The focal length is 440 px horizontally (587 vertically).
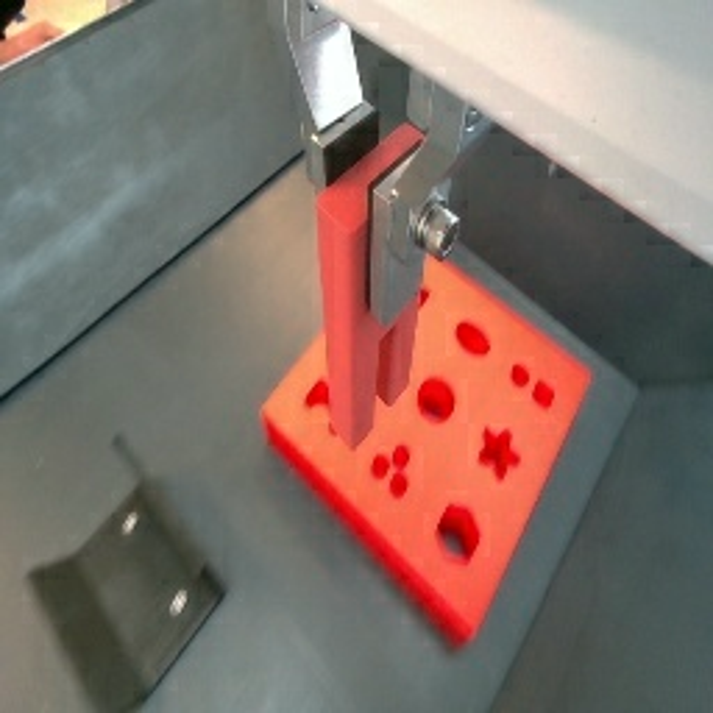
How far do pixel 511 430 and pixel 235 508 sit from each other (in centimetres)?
26.5

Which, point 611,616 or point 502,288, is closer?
point 611,616

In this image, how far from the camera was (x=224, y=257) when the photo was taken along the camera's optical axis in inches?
21.58

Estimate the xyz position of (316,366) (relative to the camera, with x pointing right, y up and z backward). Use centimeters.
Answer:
(-3.2, -0.7, -42.5)

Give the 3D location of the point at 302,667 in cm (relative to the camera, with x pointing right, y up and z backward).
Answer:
(-3.9, -19.5, -36.2)

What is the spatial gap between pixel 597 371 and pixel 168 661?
0.481 metres

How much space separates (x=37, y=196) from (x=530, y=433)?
0.544 meters

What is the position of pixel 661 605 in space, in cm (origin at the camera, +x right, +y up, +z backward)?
(23.4, -14.0, -32.2)

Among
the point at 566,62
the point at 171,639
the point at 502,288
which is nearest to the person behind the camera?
the point at 566,62

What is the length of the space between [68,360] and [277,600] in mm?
313

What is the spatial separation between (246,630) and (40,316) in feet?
1.125

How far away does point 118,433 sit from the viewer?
447 millimetres

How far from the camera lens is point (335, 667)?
0.362 metres

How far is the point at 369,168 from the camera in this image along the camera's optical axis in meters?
0.132

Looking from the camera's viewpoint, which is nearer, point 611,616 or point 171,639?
point 611,616

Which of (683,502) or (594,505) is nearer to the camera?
(683,502)

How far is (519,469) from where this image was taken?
1.257 feet

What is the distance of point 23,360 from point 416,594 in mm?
448

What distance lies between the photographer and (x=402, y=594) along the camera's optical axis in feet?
1.268

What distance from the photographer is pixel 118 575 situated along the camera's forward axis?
1.255ft

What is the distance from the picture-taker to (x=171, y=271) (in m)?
0.538

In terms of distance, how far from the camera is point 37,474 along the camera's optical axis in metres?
0.427

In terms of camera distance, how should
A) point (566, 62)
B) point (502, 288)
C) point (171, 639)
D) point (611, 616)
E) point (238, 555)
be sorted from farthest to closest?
point (502, 288) → point (238, 555) → point (171, 639) → point (611, 616) → point (566, 62)
